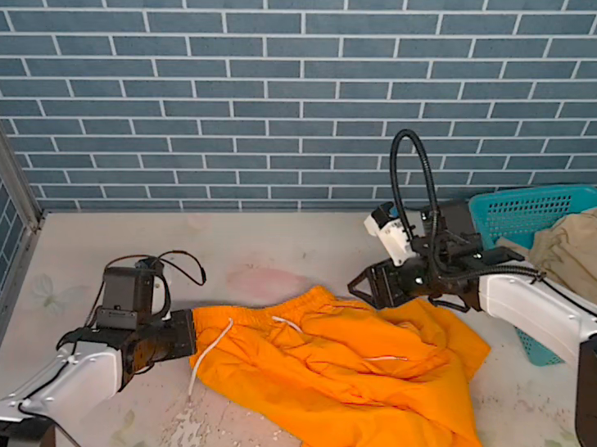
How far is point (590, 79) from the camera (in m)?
1.05
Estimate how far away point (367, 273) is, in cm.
88.7
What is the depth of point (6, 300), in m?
1.17
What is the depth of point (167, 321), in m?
0.85
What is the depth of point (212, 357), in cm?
93.0
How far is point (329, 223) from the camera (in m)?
1.24
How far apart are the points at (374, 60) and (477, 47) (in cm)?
17.0
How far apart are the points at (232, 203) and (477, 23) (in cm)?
58.9
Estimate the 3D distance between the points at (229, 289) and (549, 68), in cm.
68.2
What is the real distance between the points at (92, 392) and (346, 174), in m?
0.73
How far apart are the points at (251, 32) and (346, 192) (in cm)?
40.1
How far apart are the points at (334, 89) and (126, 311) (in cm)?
56.4
